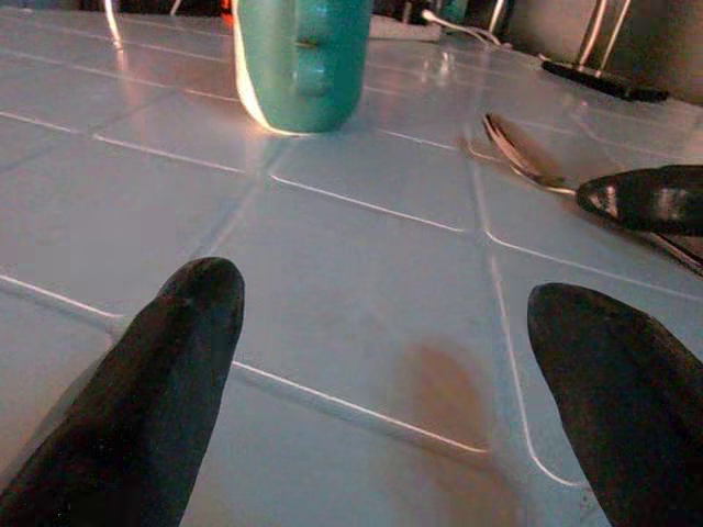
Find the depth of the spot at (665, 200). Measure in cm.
19.5 centimeters.
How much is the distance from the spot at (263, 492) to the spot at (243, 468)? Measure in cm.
0.8 centimeters.
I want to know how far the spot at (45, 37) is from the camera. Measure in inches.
15.7 inches.
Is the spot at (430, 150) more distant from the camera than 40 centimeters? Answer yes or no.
No.
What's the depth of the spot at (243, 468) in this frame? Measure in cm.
9.9 centimeters.
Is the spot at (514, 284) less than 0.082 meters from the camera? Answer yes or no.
No.
